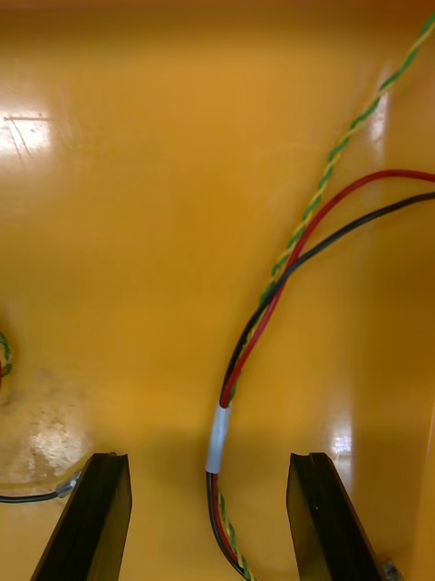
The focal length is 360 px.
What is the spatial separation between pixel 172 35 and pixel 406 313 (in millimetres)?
101

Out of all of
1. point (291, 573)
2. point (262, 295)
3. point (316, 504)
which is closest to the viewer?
point (316, 504)

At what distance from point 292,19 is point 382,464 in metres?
0.14

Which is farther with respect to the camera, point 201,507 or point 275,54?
point 201,507

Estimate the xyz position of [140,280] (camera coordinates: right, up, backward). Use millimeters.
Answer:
(-20, 3, -105)

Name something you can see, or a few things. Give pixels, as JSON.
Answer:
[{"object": "cable", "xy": [217, 436]}]

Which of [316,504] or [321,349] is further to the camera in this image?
[321,349]

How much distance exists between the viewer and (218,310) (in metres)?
0.11

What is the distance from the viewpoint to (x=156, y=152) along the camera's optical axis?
9.6 cm

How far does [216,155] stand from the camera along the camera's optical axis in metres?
0.10

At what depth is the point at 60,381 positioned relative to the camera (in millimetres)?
112

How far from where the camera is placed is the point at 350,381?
0.369 ft

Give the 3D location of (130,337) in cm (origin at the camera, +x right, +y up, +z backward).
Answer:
(-2.4, -1.4, -10.9)

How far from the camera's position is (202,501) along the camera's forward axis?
124 millimetres

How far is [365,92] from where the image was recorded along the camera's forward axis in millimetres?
93

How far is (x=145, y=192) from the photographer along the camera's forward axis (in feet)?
0.32

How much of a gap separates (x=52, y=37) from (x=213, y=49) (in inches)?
1.62

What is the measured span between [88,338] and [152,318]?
2.1 centimetres
